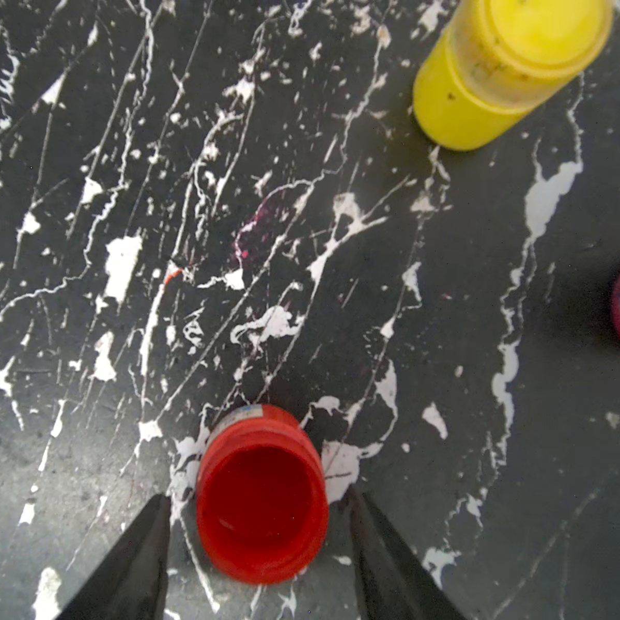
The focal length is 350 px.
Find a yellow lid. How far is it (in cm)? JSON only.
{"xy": [551, 33], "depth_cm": 8.1}
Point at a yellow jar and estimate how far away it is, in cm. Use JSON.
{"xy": [513, 48], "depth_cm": 8.1}
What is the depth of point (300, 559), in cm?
7.7
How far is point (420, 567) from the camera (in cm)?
7.0
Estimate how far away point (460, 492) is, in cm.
11.1
